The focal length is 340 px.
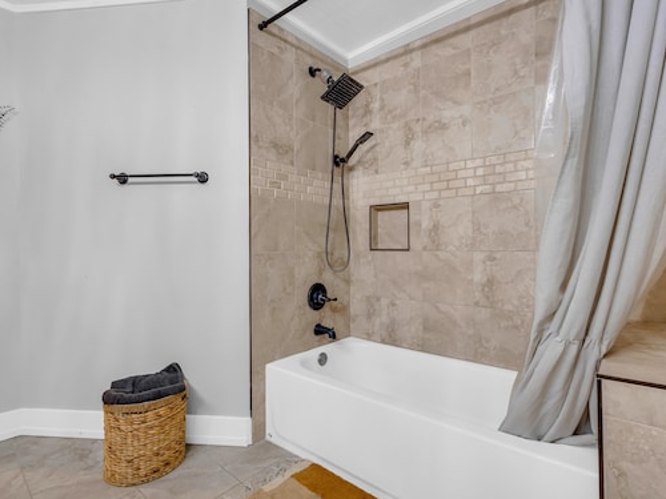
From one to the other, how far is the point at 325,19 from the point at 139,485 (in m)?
2.53

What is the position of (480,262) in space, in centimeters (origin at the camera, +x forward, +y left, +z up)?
(179, -79, -7)

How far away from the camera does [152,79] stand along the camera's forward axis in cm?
182

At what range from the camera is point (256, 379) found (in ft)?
5.87

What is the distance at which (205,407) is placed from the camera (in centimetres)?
179

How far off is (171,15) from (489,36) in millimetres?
1662

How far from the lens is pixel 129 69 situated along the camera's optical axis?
5.99 feet

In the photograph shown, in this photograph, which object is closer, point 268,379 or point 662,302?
point 662,302

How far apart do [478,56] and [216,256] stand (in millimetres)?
1735

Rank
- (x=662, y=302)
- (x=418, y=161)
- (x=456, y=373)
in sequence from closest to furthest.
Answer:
(x=662, y=302), (x=456, y=373), (x=418, y=161)

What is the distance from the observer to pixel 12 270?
1.86 m

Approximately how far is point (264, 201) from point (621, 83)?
1.51 metres

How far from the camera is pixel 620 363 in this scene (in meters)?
0.87

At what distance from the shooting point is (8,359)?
185 cm

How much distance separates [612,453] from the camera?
80cm

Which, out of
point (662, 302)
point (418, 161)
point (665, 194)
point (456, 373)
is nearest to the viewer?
point (665, 194)

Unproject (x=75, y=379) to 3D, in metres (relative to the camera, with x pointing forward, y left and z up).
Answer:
(1.86, 1.36, -0.69)

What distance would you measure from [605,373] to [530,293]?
859mm

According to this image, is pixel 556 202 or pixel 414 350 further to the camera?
pixel 414 350

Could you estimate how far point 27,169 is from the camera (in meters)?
1.87

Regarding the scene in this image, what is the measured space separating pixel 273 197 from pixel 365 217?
0.68 metres

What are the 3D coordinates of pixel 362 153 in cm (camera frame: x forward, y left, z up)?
(231, -21, 65)

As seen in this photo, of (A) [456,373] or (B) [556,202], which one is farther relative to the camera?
(A) [456,373]
